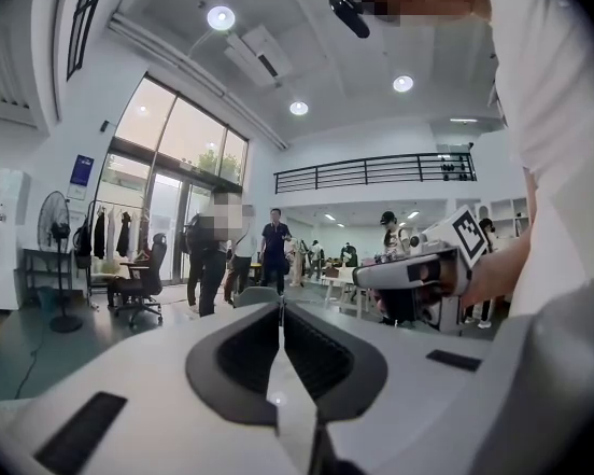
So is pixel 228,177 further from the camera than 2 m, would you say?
yes

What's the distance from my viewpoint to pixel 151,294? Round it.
1.5 m

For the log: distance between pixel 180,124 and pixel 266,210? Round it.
3.4 m

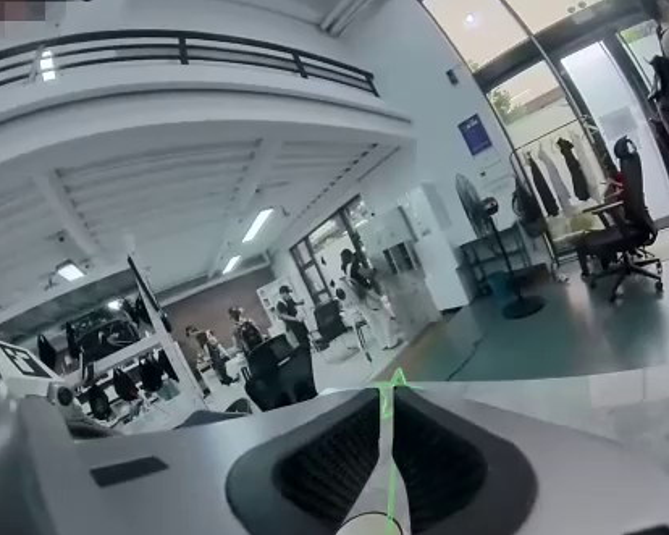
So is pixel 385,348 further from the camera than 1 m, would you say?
yes

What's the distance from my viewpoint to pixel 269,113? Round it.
1.8 m

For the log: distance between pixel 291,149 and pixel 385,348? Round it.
2.7 m

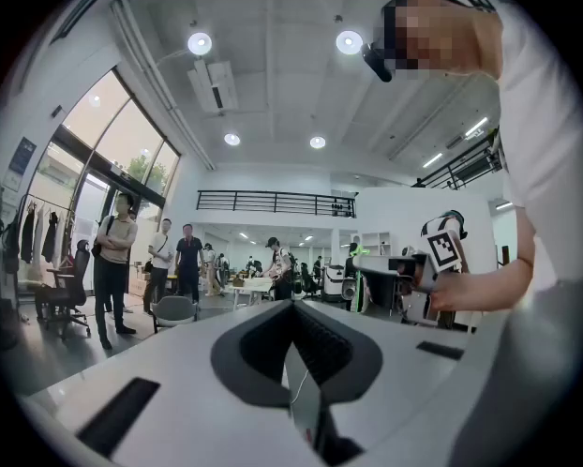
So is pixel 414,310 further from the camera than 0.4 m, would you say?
no

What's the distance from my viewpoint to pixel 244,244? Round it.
6.8 m

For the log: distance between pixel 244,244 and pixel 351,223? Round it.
5.0 m

